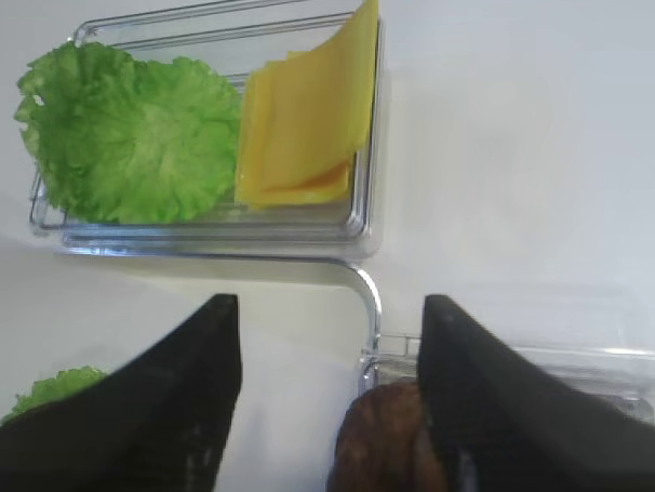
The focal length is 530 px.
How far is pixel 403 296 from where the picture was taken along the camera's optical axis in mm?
291

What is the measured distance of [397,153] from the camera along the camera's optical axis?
1.027ft

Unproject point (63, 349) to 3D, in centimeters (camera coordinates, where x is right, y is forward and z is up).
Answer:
(-17.1, 34.9, -6.7)

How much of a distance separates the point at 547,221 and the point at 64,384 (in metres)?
0.293

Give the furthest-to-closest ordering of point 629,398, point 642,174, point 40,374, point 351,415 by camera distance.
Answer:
point 40,374
point 642,174
point 629,398
point 351,415

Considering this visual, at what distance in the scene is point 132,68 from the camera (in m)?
0.340

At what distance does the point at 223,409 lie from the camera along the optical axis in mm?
108

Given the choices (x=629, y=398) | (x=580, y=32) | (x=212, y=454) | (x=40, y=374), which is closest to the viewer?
(x=212, y=454)

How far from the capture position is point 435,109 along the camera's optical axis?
313 millimetres

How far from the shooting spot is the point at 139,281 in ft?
1.130

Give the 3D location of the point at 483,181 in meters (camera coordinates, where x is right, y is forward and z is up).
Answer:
(0.087, 0.293, 0.036)

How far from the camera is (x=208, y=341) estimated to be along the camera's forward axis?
95mm

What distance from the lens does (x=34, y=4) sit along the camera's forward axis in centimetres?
45.3

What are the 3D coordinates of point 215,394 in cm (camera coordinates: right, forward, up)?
(-2.1, 10.2, -2.8)

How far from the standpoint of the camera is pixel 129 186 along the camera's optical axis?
12.66 inches

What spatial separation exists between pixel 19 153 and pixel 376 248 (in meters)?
0.296

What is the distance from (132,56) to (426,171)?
0.207 m

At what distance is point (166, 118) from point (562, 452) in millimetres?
319

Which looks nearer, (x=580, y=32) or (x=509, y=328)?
(x=509, y=328)

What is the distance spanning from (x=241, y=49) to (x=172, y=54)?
1.87 inches

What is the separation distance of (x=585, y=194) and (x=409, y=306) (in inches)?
4.28

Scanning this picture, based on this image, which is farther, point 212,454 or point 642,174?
point 642,174

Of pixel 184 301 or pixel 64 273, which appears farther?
pixel 64 273
